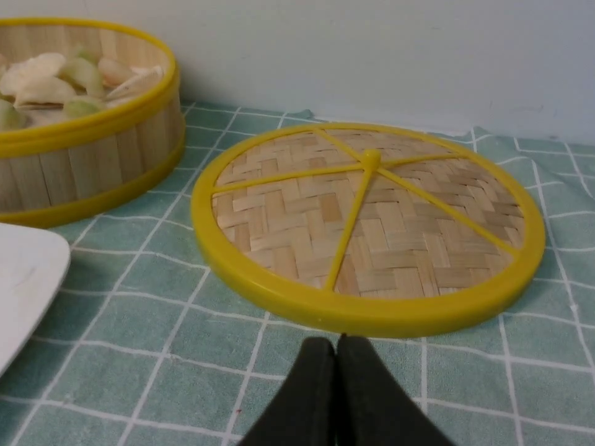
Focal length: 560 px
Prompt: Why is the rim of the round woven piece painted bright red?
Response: It's yellow, not red.

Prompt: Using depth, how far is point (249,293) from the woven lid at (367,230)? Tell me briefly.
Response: Straight line: 3.3 inches.

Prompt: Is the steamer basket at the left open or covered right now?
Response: It is open, with its contents showing.

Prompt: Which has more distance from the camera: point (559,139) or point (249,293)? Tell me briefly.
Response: Point (559,139), by depth.

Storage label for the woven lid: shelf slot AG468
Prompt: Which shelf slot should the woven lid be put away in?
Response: The woven lid should go in shelf slot AG468.

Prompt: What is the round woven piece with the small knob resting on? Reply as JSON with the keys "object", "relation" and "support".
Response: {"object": "round woven piece", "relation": "on", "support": "green checked cloth"}

